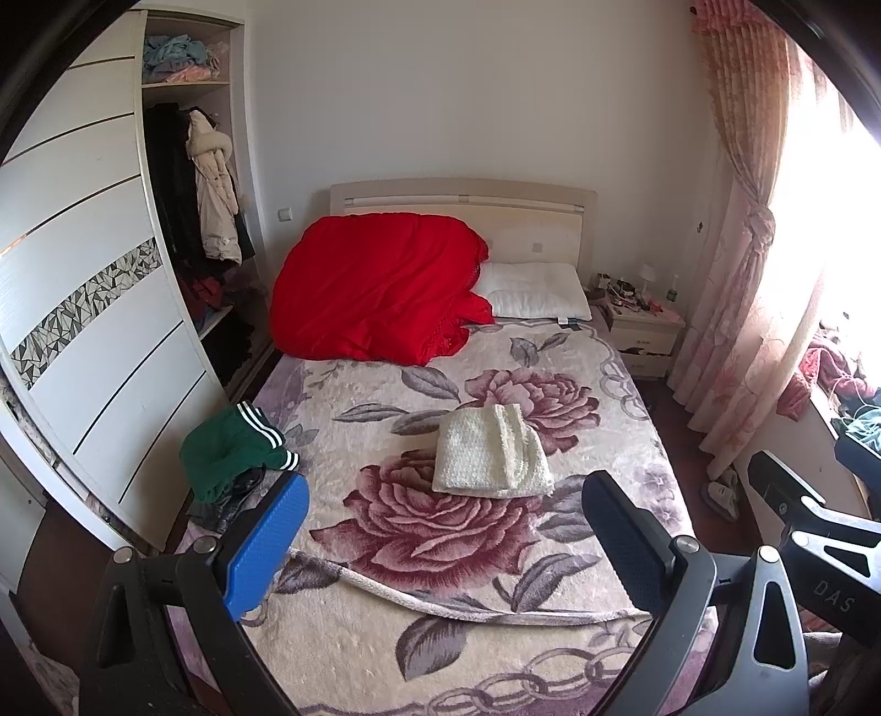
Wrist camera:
How do the folded cream knitted garment at column 492, row 454 and the red quilt at column 374, row 289 compare, which is closer to the camera?
The folded cream knitted garment
Which of these is closer to the viewer: the white pillow at column 533, row 289 or the floral bed cover at column 440, row 632?
The floral bed cover
At what distance from the camera does the nightstand at column 643, row 330 appear? No need to be exact.
1.5 m
Does a 0.1 m opening suffice to grasp the folded cream knitted garment at column 492, row 454 across its width?
No
